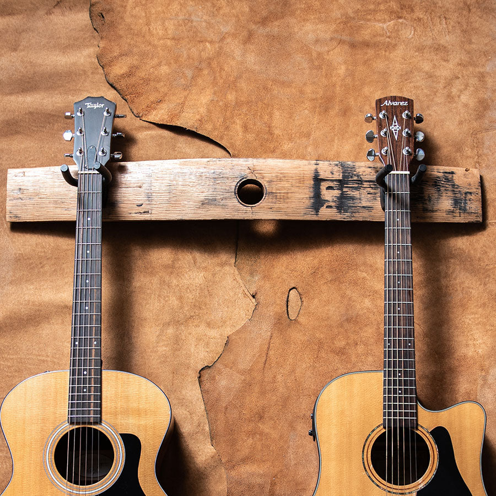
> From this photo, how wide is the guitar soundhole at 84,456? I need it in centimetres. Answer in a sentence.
The physical width of the guitar soundhole at 84,456 comes out to 10 cm.
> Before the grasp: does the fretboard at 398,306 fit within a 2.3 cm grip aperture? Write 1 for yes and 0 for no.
0
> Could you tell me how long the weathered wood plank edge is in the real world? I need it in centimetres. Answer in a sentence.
Measured end to end, the weathered wood plank edge is approximately 87 cm.
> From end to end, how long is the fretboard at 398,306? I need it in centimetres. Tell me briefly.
The length of the fretboard at 398,306 is about 44 cm.
